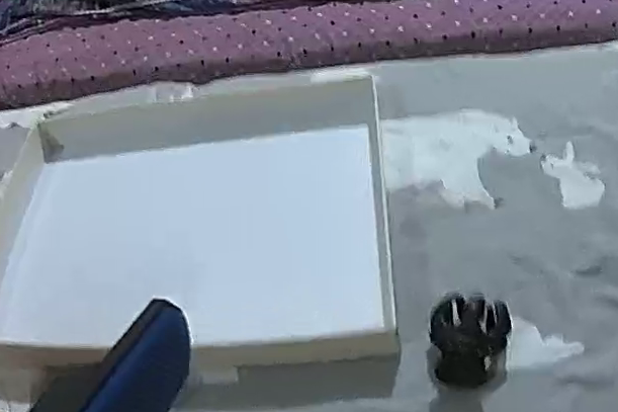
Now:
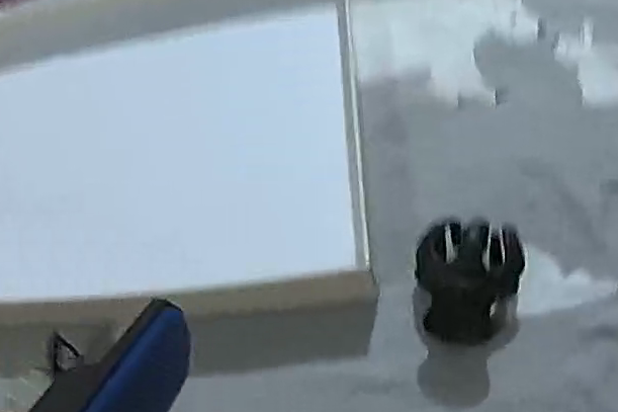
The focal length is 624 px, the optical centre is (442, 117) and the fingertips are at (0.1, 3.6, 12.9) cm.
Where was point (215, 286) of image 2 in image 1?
[273, 341]
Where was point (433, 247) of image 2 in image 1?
[443, 316]
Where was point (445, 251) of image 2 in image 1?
[452, 319]
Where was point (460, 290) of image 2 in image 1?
[463, 346]
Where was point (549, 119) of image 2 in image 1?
[536, 220]
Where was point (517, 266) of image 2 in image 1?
[505, 330]
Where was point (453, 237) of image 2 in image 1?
[458, 308]
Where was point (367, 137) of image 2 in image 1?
[393, 230]
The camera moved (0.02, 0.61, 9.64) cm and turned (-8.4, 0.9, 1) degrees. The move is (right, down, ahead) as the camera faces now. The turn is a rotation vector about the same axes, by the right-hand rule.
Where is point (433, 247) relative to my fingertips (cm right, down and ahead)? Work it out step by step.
Same point in image 1: (443, 316)
Lens distortion: too large to triangulate
Estimated depth ≈ 26.3 cm
Right of the camera = (x − centre x) × depth ÷ focal length = (433 − 442) × 26.3 ÷ 624 = -0.4 cm
Down from the camera = (y − centre y) × depth ÷ focal length = (247 − 117) × 26.3 ÷ 624 = 5.5 cm
Offset = (right, down, depth) − fingertips = (-0.4, 5.5, 26.3) − (0.1, 3.6, 12.9) = (-0.5, 1.9, 13.4) cm
Between the fingers? no
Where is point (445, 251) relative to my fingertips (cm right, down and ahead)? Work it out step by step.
Same point in image 1: (452, 319)
Lens distortion: too large to triangulate
Estimated depth ≈ 26.3 cm
Right of the camera = (x − centre x) × depth ÷ focal length = (445 − 442) × 26.3 ÷ 624 = 0.1 cm
Down from the camera = (y − centre y) × depth ÷ focal length = (251 − 117) × 26.3 ÷ 624 = 5.6 cm
Offset = (right, down, depth) − fingertips = (0.1, 5.6, 26.3) − (0.1, 3.6, 12.9) = (0.0, 2.0, 13.4) cm
Between the fingers? no
